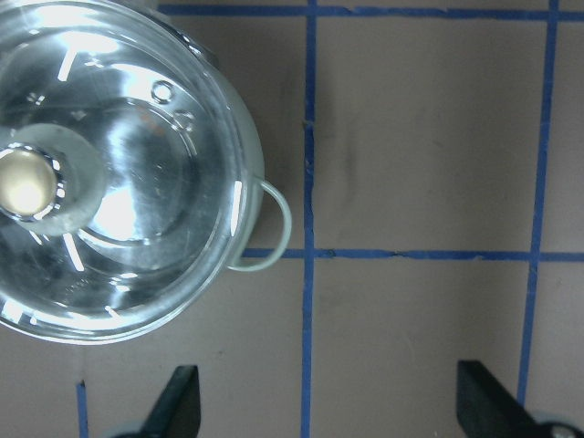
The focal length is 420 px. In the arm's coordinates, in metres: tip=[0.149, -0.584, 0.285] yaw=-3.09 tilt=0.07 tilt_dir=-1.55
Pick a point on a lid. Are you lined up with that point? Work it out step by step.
Lid: at (138, 211)
Going straight down, the gripper lands at: (306, 263)
Error right in the image ≈ -0.155 m
Error up in the image ≈ 0.060 m
Image right, in the arm's axes = (cos(yaw), sin(yaw)) = (cos(-3.09), sin(-3.09)) = (-0.999, -0.052)
Image up, in the arm's axes = (-sin(yaw), cos(yaw)) = (0.052, -0.999)
Move = error right * image right + error up * image up = -0.155 * (-0.999, -0.052) + 0.060 * (0.052, -0.999) = (0.158, -0.052) m
Goal = tip + move = (0.149, -0.584) + (0.158, -0.052) = (0.307, -0.636) m
Distance to move = sqrt(0.158^2 + (-0.052)^2) = 0.166 m
Lined up (within 0.02 m)? 0.166 >= 0.02, so no
